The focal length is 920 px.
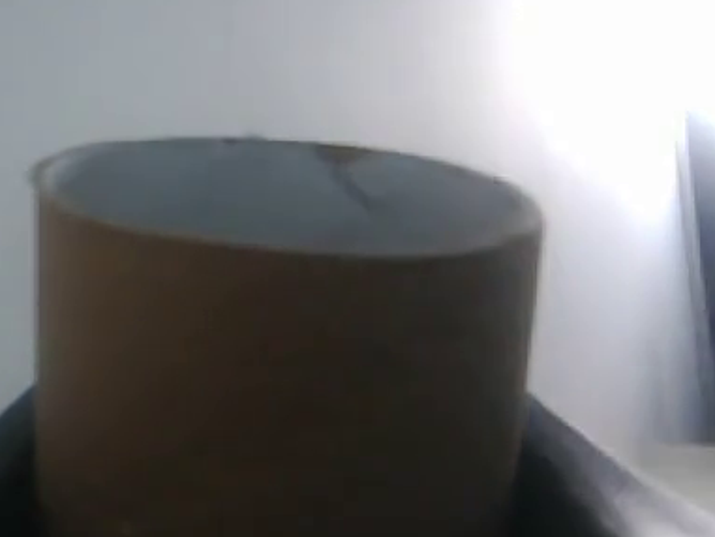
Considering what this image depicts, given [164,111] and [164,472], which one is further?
[164,111]

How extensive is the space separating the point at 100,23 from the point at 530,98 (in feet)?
2.771

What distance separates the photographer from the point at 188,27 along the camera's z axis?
27.60 inches

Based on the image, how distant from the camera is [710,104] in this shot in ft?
6.927

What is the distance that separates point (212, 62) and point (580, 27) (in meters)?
0.956

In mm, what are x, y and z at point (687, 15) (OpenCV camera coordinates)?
(718, -555, 2106)

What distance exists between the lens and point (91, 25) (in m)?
0.610

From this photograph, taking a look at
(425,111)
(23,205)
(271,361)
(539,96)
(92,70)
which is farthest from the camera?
(539,96)

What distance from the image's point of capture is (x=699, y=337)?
2154 mm

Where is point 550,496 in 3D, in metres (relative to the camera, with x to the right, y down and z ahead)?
(0.019, 0.023, 0.096)

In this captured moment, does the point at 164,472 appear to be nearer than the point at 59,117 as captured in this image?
Yes

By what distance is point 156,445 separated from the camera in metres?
0.084

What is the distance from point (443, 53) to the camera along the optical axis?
1.111 m

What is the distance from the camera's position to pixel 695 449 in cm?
195.2

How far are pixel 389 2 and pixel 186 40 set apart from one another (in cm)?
35.3

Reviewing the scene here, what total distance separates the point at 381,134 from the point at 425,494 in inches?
35.84

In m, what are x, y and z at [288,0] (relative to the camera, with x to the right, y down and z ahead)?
(-0.062, -0.241, 0.824)

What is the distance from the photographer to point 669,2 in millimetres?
2097

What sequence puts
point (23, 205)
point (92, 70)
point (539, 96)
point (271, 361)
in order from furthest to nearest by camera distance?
point (539, 96)
point (92, 70)
point (23, 205)
point (271, 361)

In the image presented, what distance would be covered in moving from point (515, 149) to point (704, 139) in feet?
3.222

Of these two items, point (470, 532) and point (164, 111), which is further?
point (164, 111)

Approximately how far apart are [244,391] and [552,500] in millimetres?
34

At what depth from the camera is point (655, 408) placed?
190.3 cm
